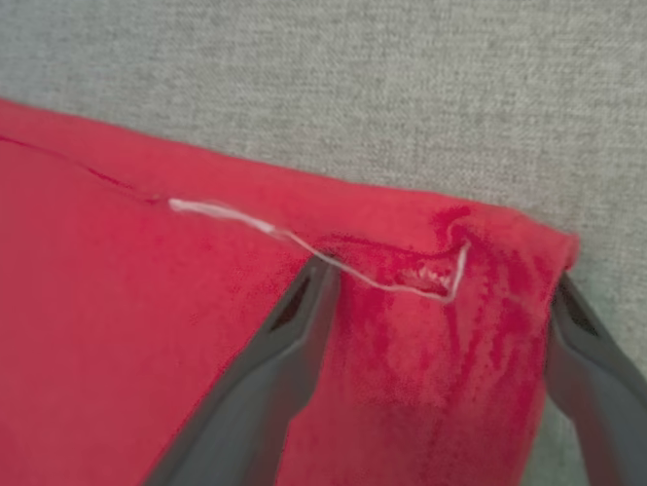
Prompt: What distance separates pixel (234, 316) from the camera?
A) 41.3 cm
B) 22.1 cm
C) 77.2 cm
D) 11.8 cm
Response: D) 11.8 cm

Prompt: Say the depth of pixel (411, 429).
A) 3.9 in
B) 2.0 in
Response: A) 3.9 in

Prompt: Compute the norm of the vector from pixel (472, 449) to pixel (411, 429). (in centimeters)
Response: 1.3 cm.

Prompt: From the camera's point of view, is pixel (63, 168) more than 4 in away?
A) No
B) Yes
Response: B) Yes

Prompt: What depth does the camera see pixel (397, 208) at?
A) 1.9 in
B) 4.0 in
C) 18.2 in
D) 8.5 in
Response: B) 4.0 in

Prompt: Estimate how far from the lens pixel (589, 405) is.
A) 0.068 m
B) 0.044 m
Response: A) 0.068 m

